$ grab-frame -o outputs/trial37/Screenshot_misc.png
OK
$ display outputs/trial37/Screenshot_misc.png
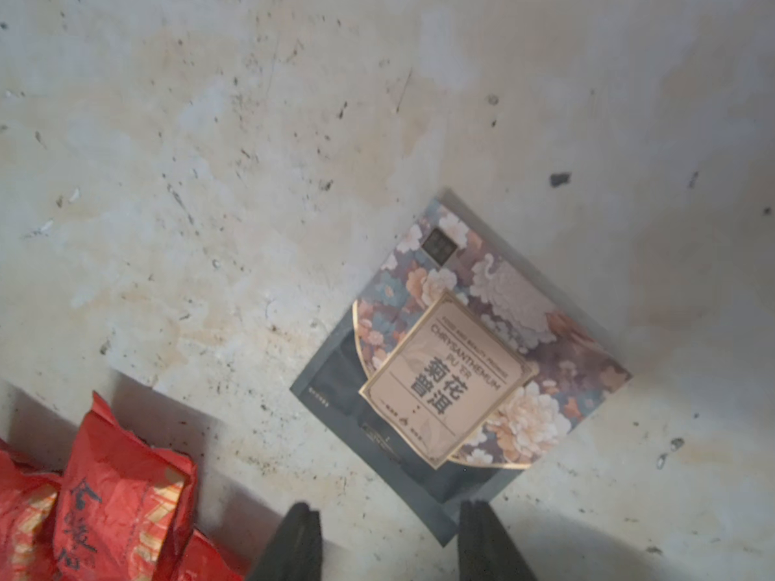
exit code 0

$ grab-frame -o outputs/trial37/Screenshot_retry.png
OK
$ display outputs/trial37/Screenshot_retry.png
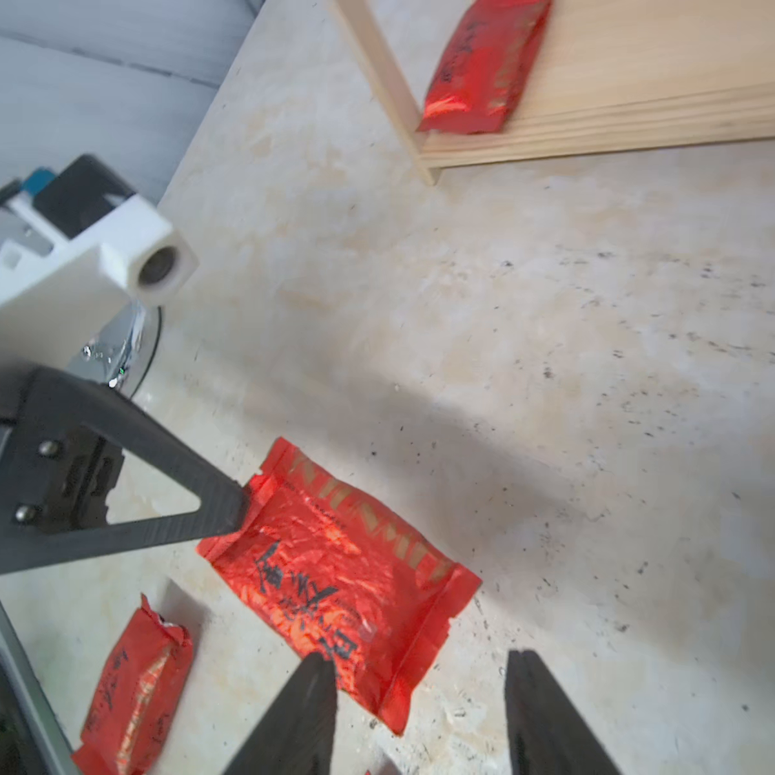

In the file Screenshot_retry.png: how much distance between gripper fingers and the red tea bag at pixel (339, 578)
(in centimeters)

approximately 5.3 cm

